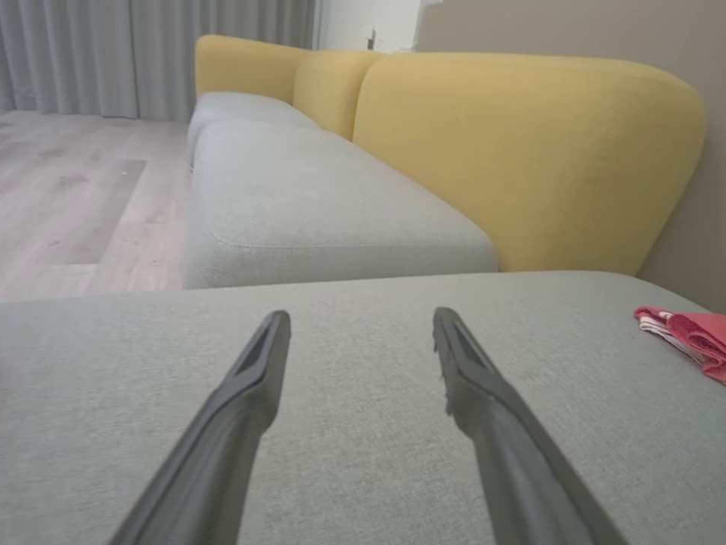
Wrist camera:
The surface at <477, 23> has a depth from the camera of 1333 mm.
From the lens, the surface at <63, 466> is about 177 mm away.
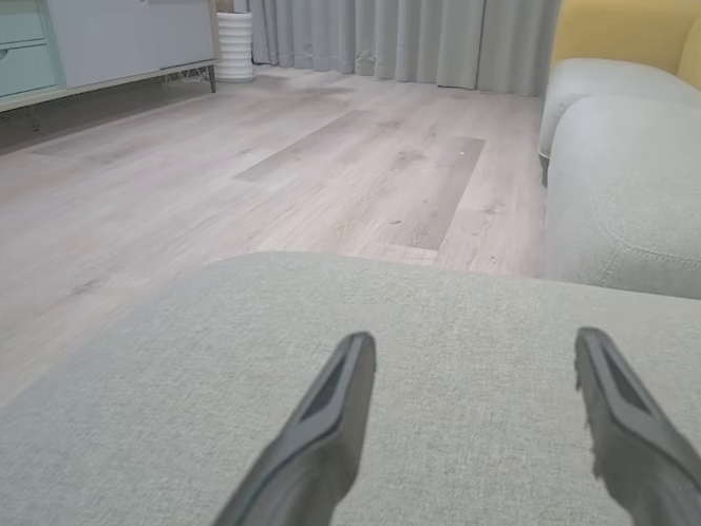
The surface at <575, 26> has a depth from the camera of 2547 mm.
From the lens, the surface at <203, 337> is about 372 mm away.
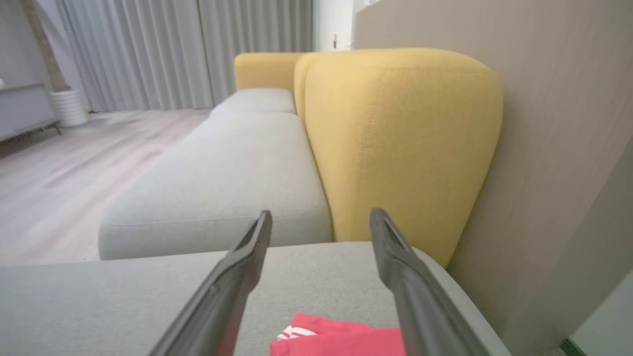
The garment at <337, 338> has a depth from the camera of 252 mm.
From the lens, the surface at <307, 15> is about 3082 mm away.
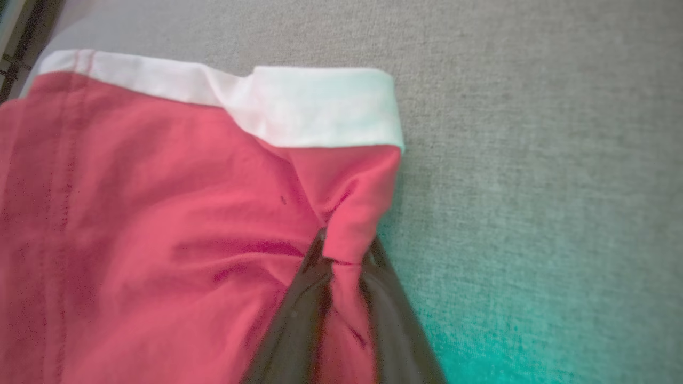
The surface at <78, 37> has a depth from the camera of 297 mm.
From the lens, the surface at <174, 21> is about 211 mm away.
